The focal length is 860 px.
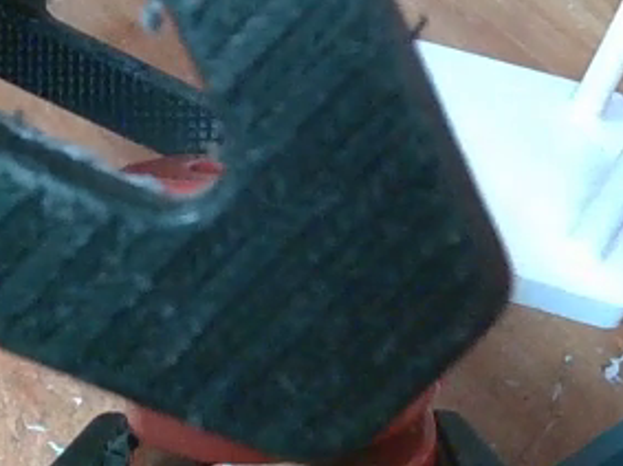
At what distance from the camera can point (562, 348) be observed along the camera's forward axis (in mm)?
312

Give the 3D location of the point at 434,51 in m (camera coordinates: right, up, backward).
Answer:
(0.055, 0.082, -0.382)

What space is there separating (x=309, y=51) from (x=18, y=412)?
0.806 feet

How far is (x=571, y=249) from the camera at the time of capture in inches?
12.63

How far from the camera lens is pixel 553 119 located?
36.6cm

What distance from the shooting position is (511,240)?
1.048ft

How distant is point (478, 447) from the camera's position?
0.084m

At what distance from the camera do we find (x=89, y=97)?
0.119 metres

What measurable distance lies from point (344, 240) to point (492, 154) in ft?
1.015

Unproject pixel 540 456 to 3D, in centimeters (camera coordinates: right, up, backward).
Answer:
(7.3, -7.1, -28.5)

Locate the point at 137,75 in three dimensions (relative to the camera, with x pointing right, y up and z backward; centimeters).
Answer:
(-2.4, 2.2, -11.7)

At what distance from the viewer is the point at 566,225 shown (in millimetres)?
328

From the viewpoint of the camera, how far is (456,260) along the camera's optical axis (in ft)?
0.157

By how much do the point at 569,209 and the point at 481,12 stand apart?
0.146 m

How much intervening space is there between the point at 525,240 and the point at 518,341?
0.037m

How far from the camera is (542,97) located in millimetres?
374
